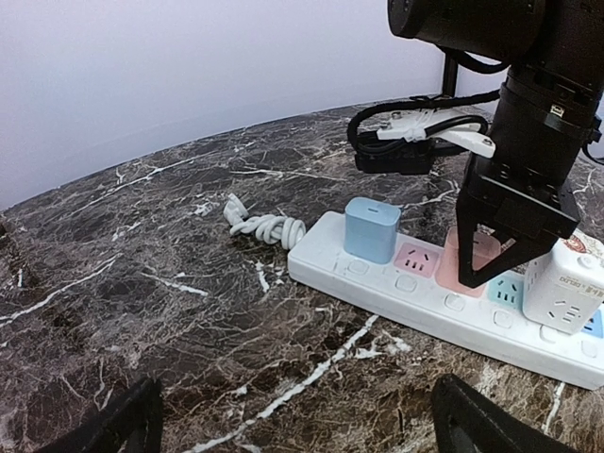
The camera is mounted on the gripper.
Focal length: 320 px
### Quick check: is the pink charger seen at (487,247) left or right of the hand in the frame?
Right.

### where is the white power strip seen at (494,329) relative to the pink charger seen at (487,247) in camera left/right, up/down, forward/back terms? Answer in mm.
Right by 8 mm, down by 60 mm, back by 5 mm.

